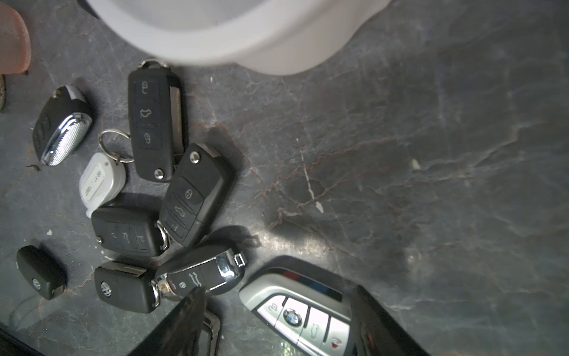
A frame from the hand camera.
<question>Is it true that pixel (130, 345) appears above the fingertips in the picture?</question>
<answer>no</answer>
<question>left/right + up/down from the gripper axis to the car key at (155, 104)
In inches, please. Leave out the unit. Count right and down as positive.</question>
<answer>-3, -3</answer>
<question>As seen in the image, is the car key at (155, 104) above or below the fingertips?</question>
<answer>above</answer>
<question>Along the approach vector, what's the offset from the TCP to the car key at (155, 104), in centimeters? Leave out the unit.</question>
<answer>6</answer>
